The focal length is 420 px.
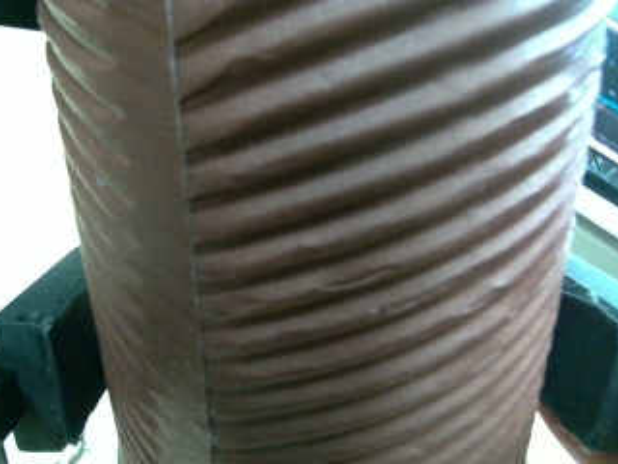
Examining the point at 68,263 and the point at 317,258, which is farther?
the point at 68,263

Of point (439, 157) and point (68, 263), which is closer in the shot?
point (439, 157)

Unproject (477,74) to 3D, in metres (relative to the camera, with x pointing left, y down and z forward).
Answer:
(-0.017, -0.016, 0.045)

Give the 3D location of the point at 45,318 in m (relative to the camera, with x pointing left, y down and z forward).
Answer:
(0.041, 0.013, 0.061)

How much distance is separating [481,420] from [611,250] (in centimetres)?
163.1

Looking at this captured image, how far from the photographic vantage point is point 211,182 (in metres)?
0.042

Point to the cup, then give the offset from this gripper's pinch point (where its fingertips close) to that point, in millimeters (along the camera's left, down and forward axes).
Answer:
(325, 240), offset (-3, -6, -67)

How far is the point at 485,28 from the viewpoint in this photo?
4.3 centimetres

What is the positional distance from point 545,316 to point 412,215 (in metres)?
0.032

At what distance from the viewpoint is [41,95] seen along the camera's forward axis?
0.343m

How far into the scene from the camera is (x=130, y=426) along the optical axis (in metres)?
0.063

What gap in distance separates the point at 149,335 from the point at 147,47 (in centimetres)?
3.4

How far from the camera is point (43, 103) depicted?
33.4 centimetres

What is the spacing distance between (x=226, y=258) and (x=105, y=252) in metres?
0.019

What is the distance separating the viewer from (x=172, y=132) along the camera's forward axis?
0.040 metres

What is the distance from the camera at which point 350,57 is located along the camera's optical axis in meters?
0.040

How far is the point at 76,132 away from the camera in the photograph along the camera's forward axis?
1.87 inches

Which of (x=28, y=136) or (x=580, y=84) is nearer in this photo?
(x=580, y=84)
